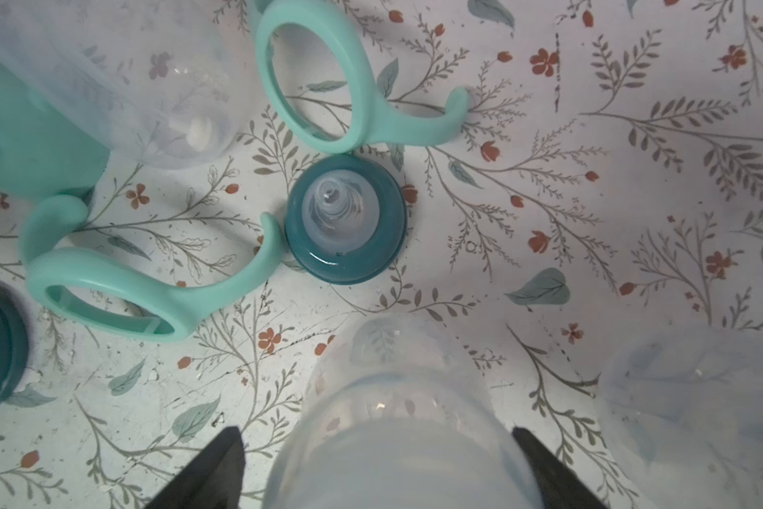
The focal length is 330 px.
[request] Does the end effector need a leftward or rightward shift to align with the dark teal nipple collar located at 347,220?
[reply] left
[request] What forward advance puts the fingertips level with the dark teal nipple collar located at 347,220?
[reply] 9.3 centimetres
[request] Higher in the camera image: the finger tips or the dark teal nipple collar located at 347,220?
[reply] the dark teal nipple collar located at 347,220
